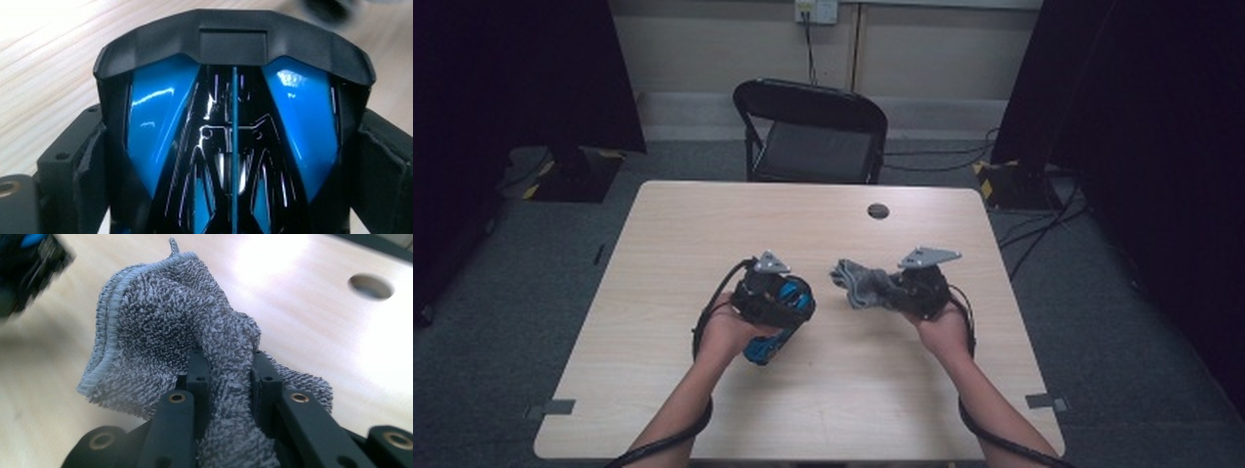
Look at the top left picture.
Input: Camera-to-surface at (14, 192) range (m)? Answer in JSON.
Output: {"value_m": 0.059}
Input: The surface at (367, 178) is less than 0.2 metres from camera, true? Answer in JSON.
Output: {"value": true}
Input: How far away from the viewer does the surface at (251, 46) sit (m)? Answer in JSON.
Output: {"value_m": 0.070}
Input: Of the surface at (135, 138) and the surface at (98, 49), is the latter farther from the camera? Answer in JSON.
Output: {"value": true}
